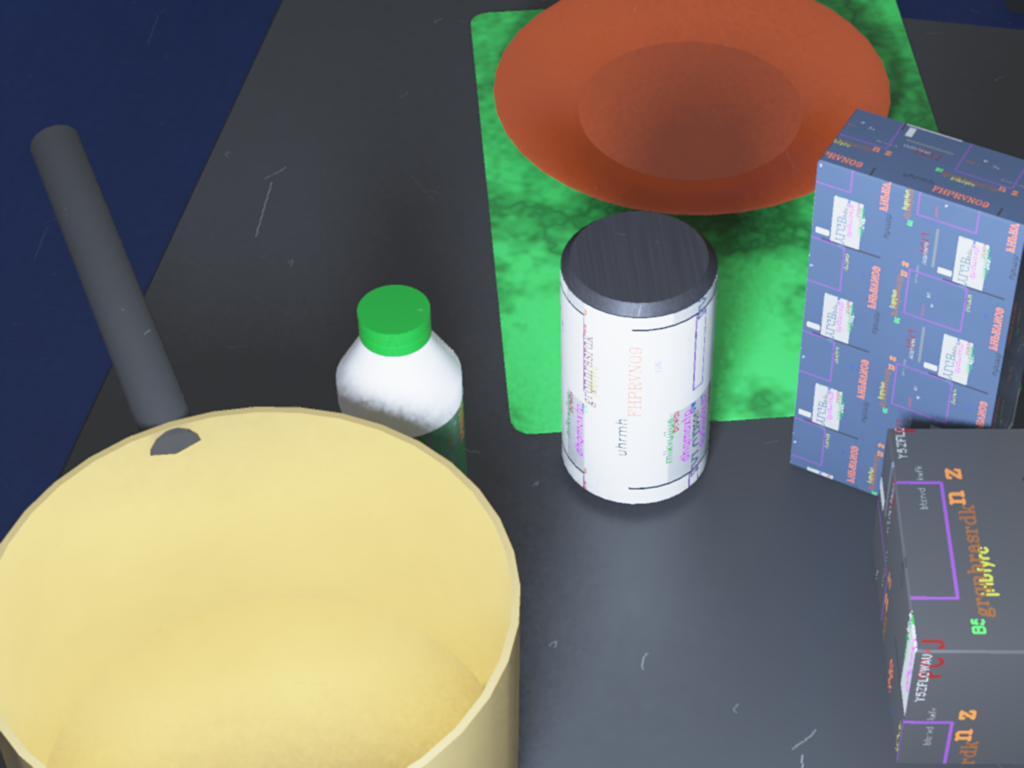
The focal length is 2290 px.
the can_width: 6.4 centimeters
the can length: 13.3 centimeters
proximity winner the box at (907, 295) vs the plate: The box
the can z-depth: 95.2 centimeters
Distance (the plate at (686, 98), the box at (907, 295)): 31.8 centimeters
